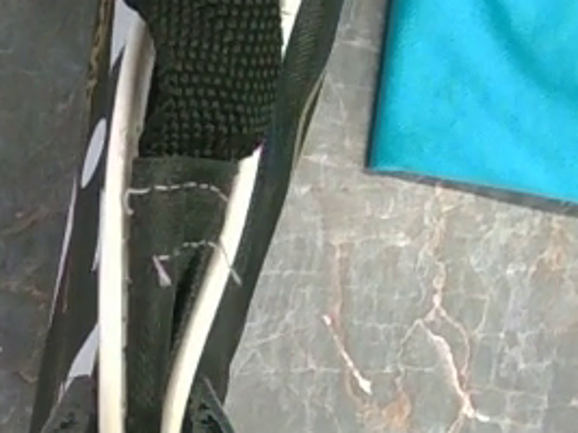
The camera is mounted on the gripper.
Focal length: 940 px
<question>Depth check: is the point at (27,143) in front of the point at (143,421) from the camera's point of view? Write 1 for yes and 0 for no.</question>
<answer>0</answer>
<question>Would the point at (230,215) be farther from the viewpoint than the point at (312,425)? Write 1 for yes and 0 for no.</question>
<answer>0</answer>
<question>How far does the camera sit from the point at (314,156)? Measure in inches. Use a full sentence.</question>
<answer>The range from the camera to the point at (314,156) is 14.3 inches.</answer>
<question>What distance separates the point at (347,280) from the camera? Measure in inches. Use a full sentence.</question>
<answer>The point at (347,280) appears at a camera distance of 14.2 inches.</answer>
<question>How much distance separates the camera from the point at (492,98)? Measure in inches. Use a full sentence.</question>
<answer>Judging by eye, the point at (492,98) is 14.4 inches from the camera.</answer>
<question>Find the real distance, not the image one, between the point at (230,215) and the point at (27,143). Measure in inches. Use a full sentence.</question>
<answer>The distance separating the point at (230,215) and the point at (27,143) is roughly 9.9 inches.</answer>
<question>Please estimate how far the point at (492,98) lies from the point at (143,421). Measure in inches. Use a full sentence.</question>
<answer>The vector from the point at (492,98) to the point at (143,421) has a length of 11.0 inches.</answer>
